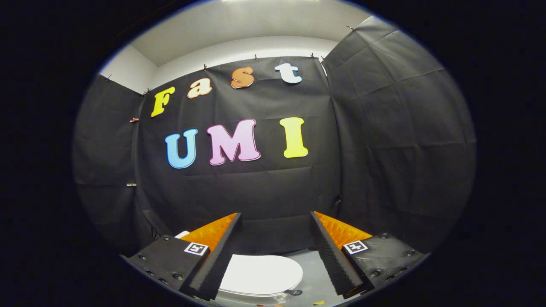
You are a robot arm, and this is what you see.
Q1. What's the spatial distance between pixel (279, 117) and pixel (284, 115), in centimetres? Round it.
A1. Approximately 4 centimetres

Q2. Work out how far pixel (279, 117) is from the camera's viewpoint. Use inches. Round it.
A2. Approximately 37 inches

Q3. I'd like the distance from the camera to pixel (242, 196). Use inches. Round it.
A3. Approximately 35 inches

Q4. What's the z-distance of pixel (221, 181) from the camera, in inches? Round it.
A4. Approximately 35 inches

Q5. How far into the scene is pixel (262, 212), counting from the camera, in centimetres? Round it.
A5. Approximately 90 centimetres

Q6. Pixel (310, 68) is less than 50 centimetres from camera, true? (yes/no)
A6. No

